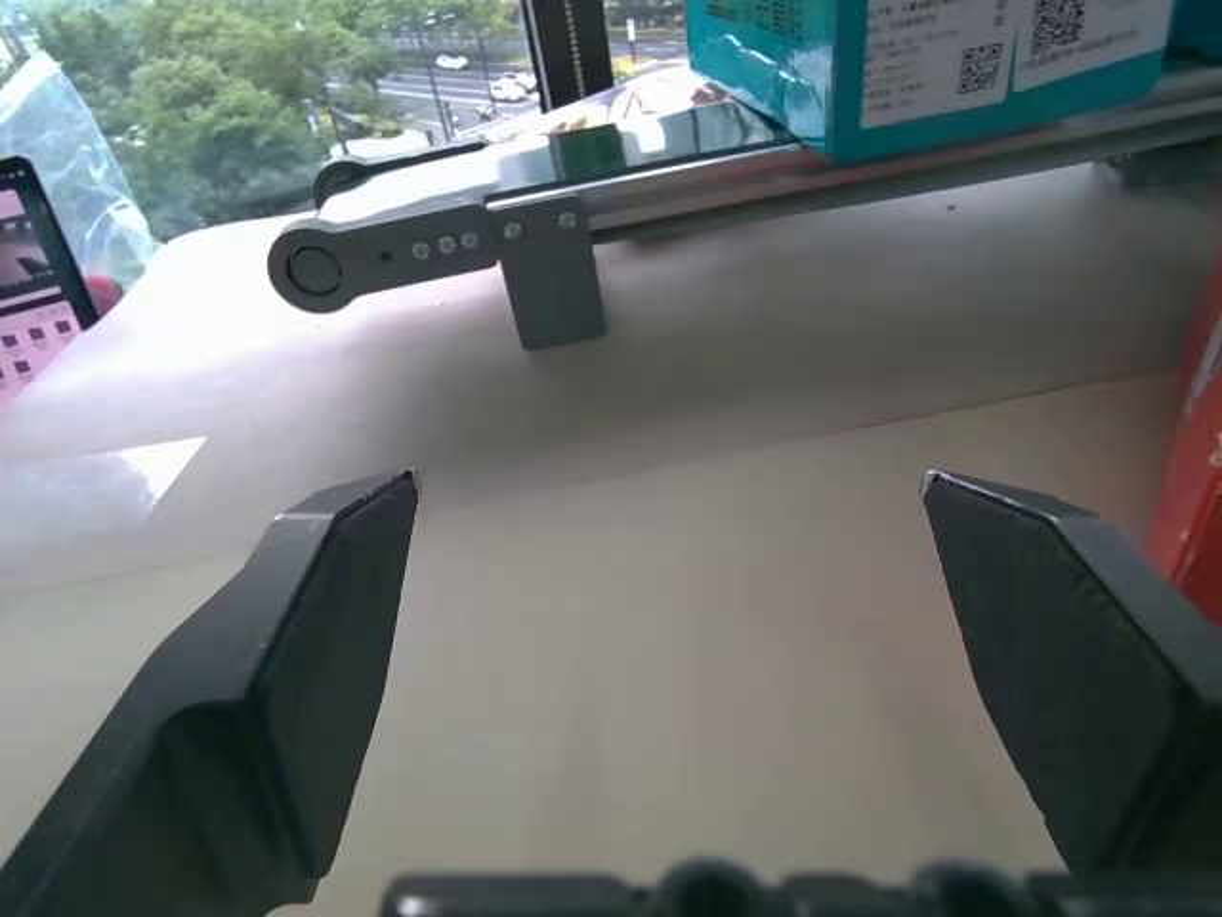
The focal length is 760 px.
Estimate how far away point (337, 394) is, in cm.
33.5
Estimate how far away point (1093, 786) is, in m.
0.070
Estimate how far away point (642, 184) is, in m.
0.289
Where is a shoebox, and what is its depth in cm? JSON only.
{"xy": [867, 77], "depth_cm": 25.4}
